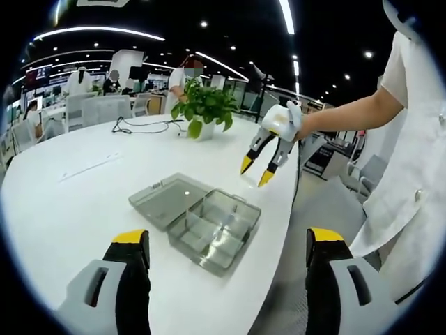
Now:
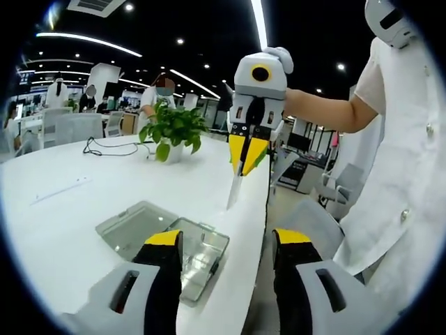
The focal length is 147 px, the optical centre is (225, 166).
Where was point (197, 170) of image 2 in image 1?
[228, 147]
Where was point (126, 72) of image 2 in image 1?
[150, 56]
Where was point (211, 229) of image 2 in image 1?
[244, 202]
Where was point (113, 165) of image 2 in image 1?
[144, 141]
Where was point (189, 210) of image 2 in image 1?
[221, 183]
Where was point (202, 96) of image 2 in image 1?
[229, 77]
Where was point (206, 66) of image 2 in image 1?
[232, 48]
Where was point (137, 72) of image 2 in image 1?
[161, 55]
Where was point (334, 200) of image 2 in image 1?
[357, 191]
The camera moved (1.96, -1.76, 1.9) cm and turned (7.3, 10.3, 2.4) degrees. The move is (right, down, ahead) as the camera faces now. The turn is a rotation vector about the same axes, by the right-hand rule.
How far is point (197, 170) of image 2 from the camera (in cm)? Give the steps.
In image 1: (228, 147)
Lens distortion: small
With the camera's turn undone = (228, 147) rotated by (-7.3, -10.3, -2.4) degrees = (201, 166)
Shift in x = 201 − 197 = 4 px, too small to triangulate
Depth by eye ≈ 71.0 cm
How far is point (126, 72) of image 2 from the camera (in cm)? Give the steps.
In image 1: (150, 56)
Lens distortion: too large to triangulate
Depth by eye ≈ 364.9 cm
